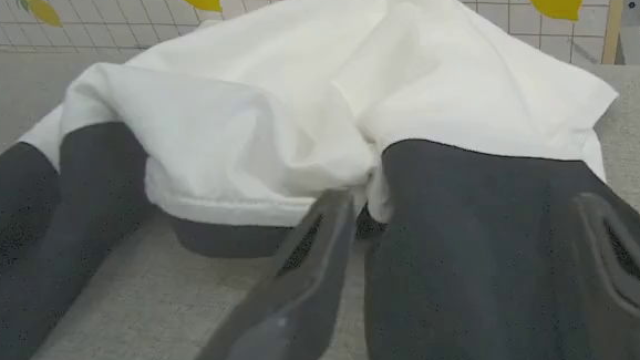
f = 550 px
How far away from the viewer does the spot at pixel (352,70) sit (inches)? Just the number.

10.3

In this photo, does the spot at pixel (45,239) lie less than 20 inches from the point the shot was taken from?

Yes.

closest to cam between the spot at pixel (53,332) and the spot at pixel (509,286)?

spot at pixel (509,286)

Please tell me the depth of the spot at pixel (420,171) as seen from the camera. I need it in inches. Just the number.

8.1

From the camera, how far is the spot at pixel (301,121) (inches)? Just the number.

9.3

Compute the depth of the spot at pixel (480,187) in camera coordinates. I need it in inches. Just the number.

8.1

